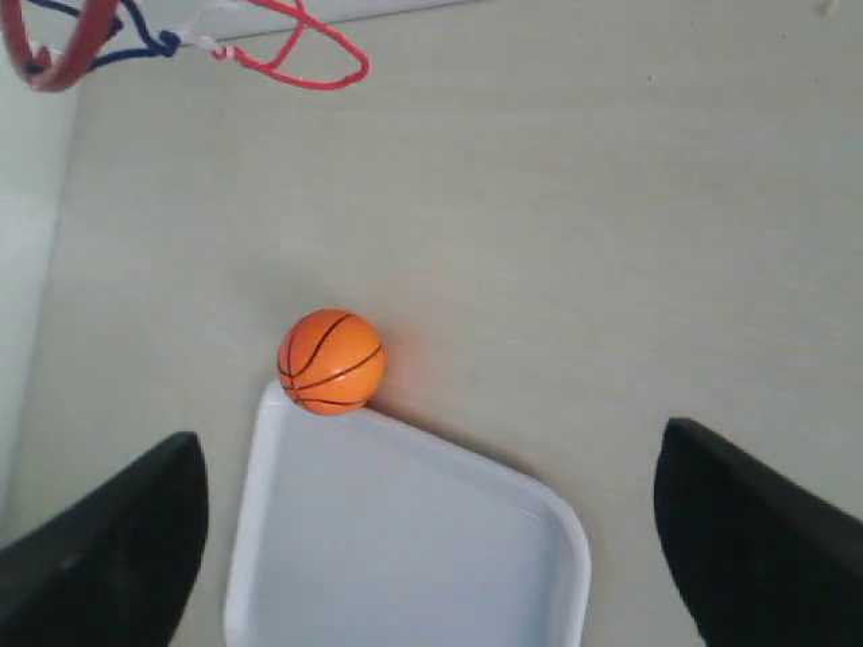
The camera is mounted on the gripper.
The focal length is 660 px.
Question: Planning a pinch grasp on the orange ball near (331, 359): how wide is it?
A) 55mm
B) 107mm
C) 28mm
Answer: A

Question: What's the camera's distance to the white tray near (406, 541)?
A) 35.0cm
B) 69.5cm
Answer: A

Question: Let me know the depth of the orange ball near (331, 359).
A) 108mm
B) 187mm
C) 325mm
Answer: C

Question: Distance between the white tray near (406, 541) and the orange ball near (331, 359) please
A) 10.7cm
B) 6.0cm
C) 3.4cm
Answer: A

